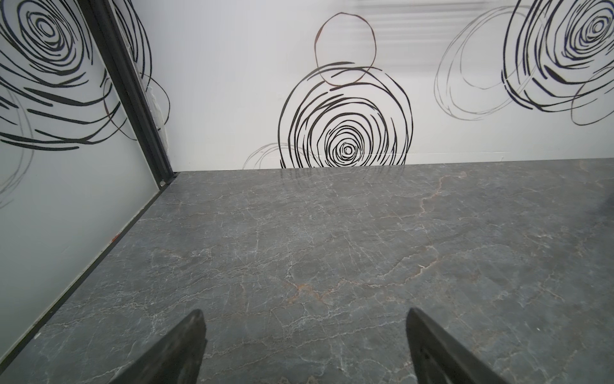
<question>Quick one: depth of the spot at (120, 170)?</question>
<answer>398 millimetres</answer>
<question>Quick one: depth of the spot at (364, 236)?</question>
<answer>308 millimetres</answer>
<question>Quick one: depth of the spot at (461, 288)?</question>
<answer>242 millimetres</answer>
<question>Quick one: depth of the spot at (50, 166)?</question>
<answer>291 millimetres</answer>
